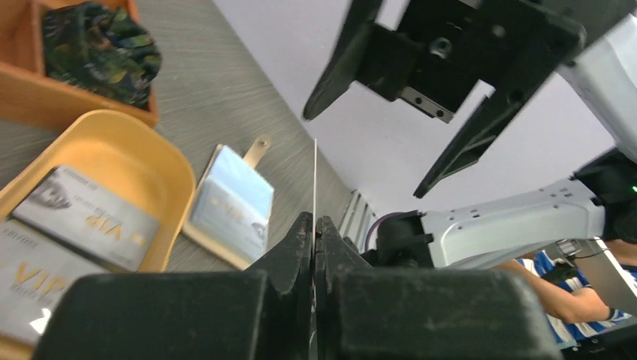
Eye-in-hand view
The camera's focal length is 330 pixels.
Give me the range from the camera to the surface at (590, 177). 39.1 centimetres
Guess how far the surface at (249, 40) is from the lens. 69.3 centimetres
I need to know which of the surface at (413, 118) and the surface at (69, 191) is farther from the camera. The surface at (413, 118)
which one closer to camera, the surface at (560, 289) or the surface at (18, 128)? The surface at (18, 128)
How far is the surface at (460, 168) from where the picture was taken? 21.7 centimetres
